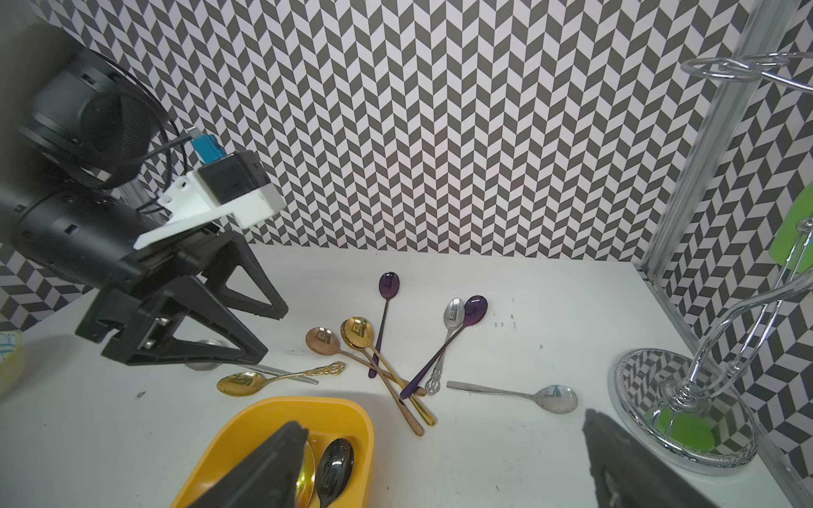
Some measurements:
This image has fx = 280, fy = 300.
**Would a left-to-right scan of this photo reach the silver spoon at pixel <557, 399> before the gold spoon at pixel <238, 385>?**
no

**Explaining to a person looking back at the camera: is the silver spoon at pixel <557, 399> on their left or right relative to the gold spoon at pixel <238, 385>?**
left

**Cropping away the upper part of the picture bit by bit, which of the gold spoon at pixel <238, 385> or the dark purple spoon at pixel <475, 307> is the last to remain?**
the gold spoon

